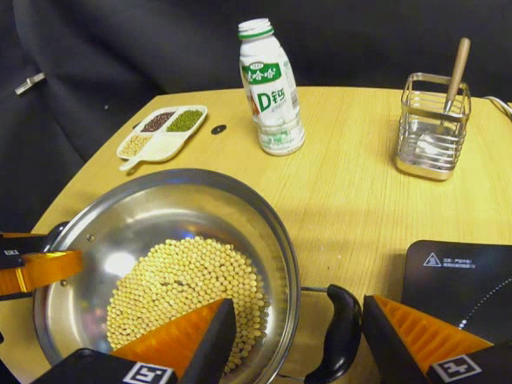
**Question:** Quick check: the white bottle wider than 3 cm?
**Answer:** Yes.

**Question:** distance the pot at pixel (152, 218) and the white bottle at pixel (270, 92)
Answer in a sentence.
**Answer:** The white bottle lies at a distance from the pot of about 21.2 cm.

